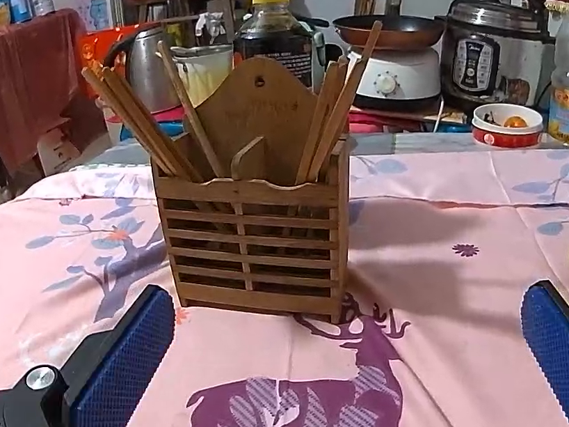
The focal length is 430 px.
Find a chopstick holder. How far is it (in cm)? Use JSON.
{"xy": [257, 236], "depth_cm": 31.1}
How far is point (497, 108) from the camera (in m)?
0.724
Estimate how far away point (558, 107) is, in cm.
67.2
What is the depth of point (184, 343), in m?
0.293
